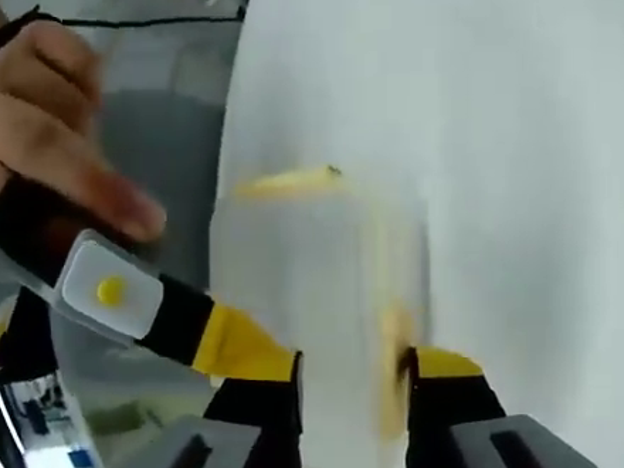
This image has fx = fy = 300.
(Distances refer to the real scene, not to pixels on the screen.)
Question: Straight-line distance, point (324, 4) to point (556, 343)?
Answer: 32.7cm

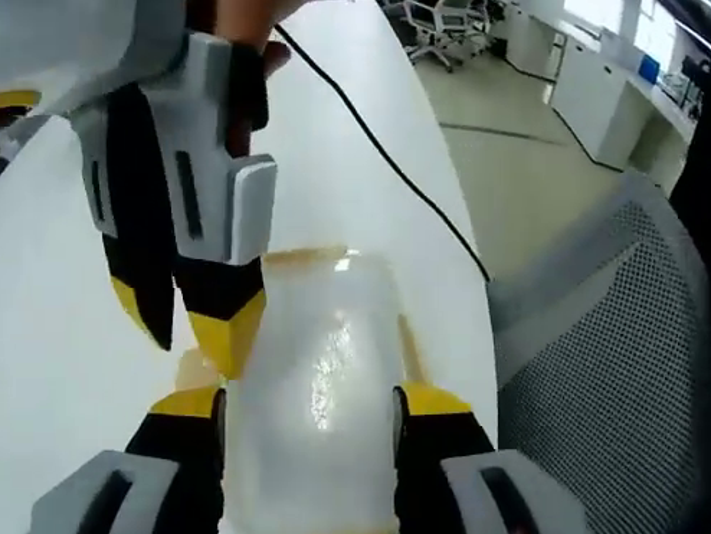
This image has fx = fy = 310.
Question: Straight-line distance, point (310, 156) to point (410, 49)?
Answer: 287.7cm

